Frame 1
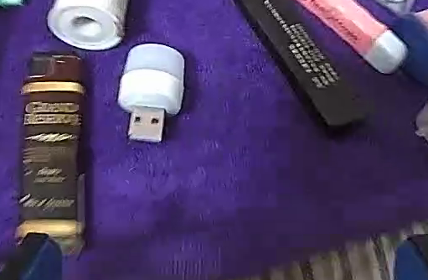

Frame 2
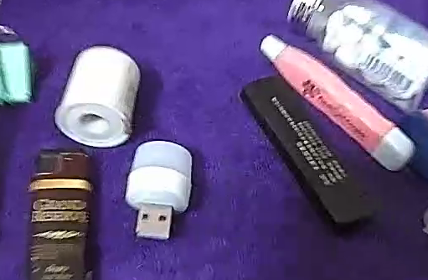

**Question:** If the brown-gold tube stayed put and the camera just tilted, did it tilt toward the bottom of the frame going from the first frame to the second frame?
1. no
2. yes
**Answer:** 1

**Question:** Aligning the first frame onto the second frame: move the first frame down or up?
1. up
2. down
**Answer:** 2

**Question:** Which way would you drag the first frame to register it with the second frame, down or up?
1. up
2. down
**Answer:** 2

